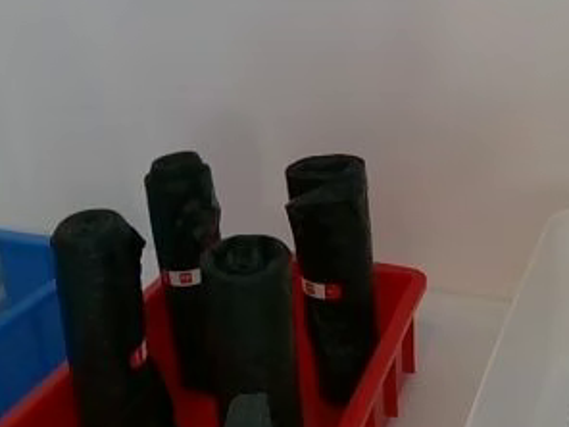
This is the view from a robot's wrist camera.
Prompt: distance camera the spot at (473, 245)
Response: About 597 mm.

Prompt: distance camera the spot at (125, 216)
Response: About 734 mm.

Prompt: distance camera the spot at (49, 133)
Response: About 729 mm.

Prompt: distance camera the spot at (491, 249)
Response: About 592 mm.

